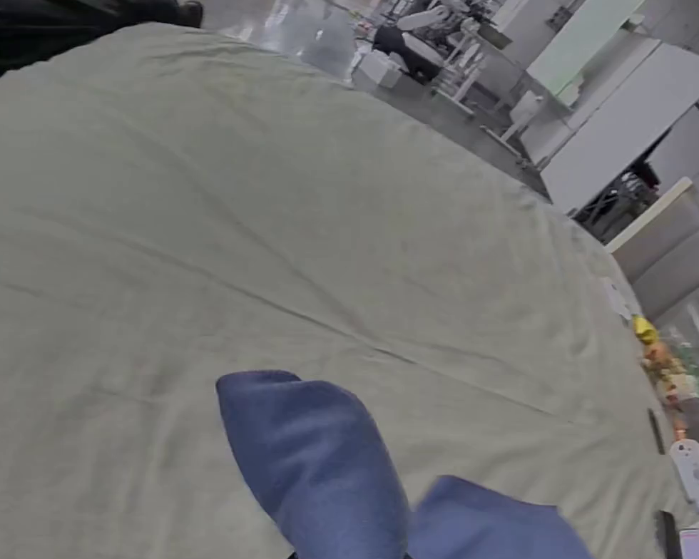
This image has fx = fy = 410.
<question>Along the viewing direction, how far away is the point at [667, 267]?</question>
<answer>38 inches</answer>
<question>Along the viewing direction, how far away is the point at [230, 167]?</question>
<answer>19 inches</answer>
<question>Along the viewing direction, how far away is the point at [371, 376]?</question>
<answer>14 inches</answer>
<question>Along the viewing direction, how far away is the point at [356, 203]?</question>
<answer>22 inches</answer>
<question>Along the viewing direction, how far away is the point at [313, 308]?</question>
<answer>15 inches</answer>
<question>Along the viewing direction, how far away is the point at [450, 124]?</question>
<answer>125 inches</answer>
